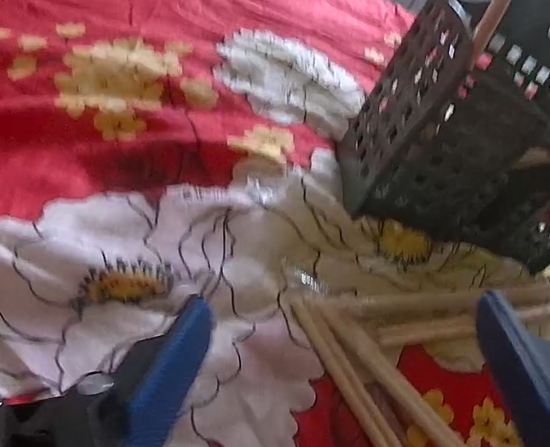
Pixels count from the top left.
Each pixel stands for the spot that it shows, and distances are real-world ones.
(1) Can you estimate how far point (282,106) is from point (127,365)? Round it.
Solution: approximately 20 centimeters
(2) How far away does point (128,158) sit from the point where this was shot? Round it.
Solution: approximately 19 centimeters
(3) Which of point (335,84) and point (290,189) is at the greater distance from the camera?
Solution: point (335,84)
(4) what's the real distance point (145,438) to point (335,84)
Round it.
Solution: approximately 27 centimeters
